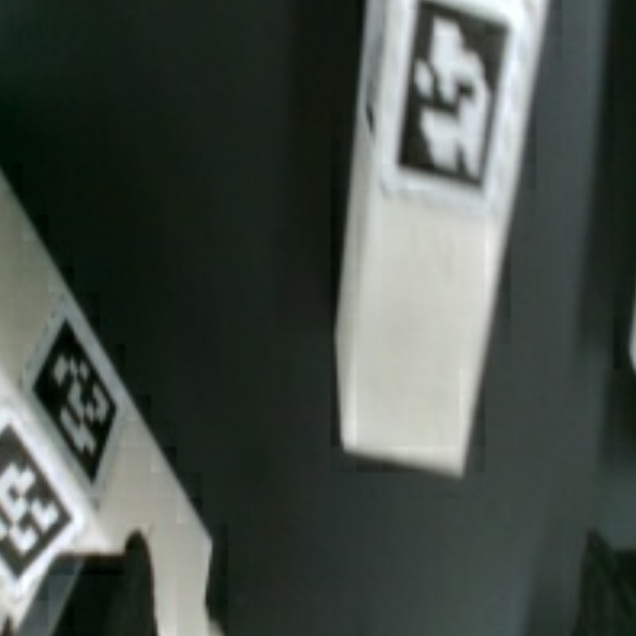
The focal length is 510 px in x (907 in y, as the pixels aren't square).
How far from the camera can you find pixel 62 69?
13.1 centimetres

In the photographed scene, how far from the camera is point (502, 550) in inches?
6.89

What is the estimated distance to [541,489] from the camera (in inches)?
6.62

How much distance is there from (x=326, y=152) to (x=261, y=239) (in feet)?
0.076

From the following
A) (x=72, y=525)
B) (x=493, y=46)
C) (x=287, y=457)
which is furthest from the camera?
(x=287, y=457)

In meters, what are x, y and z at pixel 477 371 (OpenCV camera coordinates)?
(0.038, 0.007, 0.120)

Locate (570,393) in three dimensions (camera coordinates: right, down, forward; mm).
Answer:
(80, 13, 158)

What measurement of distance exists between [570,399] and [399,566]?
64 mm

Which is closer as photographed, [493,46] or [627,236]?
[493,46]

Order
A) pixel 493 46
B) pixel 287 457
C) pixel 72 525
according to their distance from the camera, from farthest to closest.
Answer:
pixel 287 457
pixel 72 525
pixel 493 46

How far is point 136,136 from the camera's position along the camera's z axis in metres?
0.135

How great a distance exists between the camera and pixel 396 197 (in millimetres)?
109

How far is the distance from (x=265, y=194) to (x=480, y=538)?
3.91 inches

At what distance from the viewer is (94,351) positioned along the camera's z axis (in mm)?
147

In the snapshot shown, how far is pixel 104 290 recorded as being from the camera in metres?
0.147

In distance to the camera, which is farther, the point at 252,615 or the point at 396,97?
the point at 252,615

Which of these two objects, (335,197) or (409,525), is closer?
(335,197)

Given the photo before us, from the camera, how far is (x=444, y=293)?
0.376 ft

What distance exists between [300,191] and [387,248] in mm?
36

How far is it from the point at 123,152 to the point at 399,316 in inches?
3.04

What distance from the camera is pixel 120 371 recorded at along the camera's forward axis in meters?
0.154

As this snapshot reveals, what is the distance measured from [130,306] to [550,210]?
121 mm

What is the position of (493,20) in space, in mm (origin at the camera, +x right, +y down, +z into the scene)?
(35, -33, 100)
